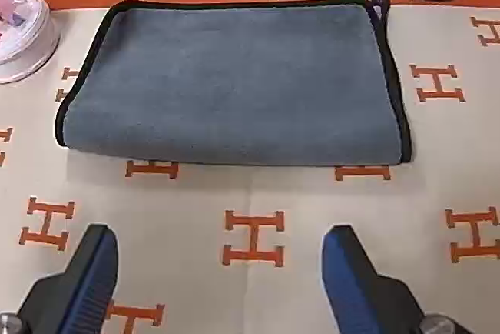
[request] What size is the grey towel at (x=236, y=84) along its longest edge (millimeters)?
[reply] ~300mm.
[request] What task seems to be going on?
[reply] Folding or handling a cloth.
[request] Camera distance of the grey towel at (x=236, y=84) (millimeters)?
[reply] ~422mm.
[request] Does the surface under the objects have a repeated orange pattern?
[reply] Yes, it does.
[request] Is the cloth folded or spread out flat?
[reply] The cloth is folded over.
